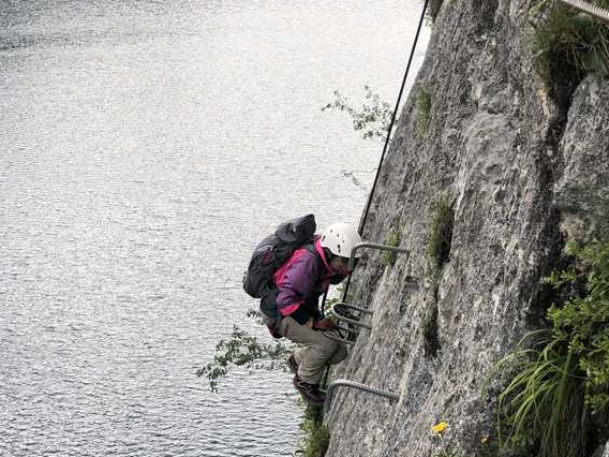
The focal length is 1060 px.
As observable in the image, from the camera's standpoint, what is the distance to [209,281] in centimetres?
3374

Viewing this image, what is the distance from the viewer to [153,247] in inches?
1430

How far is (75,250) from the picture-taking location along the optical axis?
36.3 meters

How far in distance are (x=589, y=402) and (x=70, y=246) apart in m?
32.8

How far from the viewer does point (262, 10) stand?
221 feet

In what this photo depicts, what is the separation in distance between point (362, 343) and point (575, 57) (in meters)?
6.90

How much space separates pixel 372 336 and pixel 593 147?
6.23 metres

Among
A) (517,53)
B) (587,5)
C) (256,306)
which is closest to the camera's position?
(587,5)

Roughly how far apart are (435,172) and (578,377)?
4.47 metres

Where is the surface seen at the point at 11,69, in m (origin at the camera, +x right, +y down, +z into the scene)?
(-15.98, -8.68, 57.29)

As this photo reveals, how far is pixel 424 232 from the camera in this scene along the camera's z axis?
946cm

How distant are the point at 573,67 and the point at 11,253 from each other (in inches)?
1274

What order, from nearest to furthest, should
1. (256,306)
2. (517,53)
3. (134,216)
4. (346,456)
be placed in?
(517,53) → (346,456) → (256,306) → (134,216)

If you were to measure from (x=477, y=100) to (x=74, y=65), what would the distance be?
5201cm

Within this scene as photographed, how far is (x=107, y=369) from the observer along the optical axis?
29.2 meters

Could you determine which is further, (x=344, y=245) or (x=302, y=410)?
(x=302, y=410)

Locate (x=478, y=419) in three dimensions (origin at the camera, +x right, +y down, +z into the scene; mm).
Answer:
(980, 1081, 6057)

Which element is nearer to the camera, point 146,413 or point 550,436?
point 550,436

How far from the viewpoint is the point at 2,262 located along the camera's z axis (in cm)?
3545

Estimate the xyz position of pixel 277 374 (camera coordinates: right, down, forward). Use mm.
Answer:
(-770, 4080, 29595)

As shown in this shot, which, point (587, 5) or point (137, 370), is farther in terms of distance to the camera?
point (137, 370)

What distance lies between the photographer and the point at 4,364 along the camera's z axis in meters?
29.3

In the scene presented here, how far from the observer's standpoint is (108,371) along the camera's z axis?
95.4 feet
